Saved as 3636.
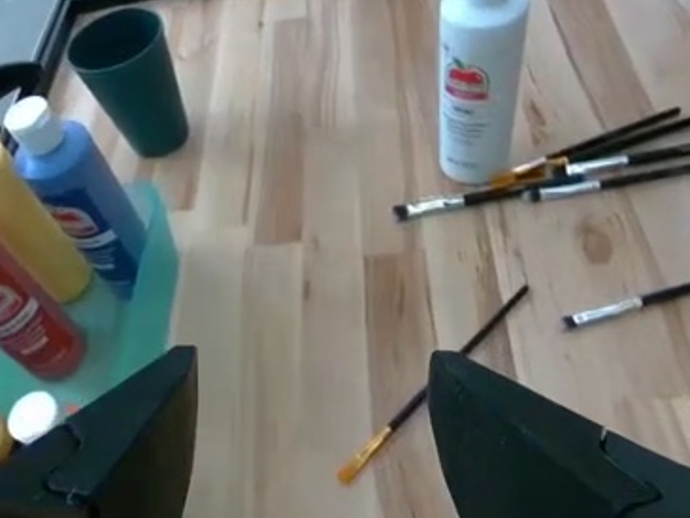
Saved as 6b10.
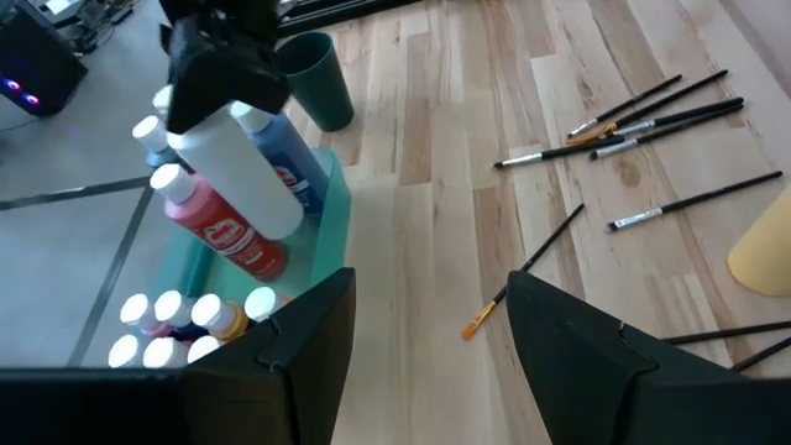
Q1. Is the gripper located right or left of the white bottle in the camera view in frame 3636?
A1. Left

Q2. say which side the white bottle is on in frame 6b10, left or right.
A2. Left

